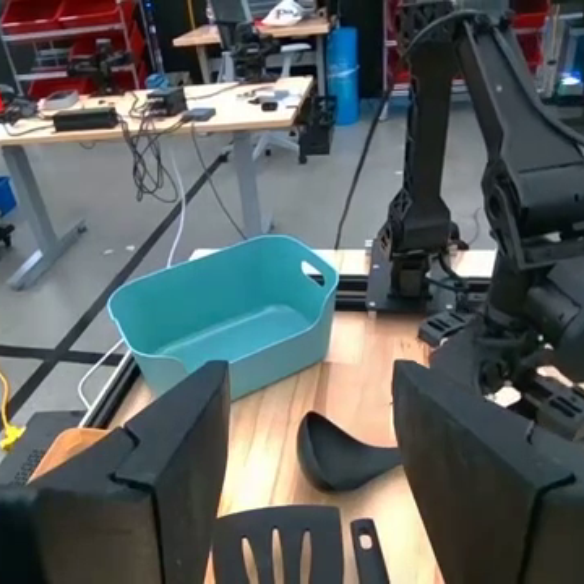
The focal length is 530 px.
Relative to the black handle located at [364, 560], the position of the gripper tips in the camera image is higher.
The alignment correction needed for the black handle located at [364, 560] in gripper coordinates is 7.3 centimetres to the right and 30.5 centimetres down.
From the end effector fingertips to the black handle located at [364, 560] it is 39.6 centimetres.
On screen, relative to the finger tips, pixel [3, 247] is higher.
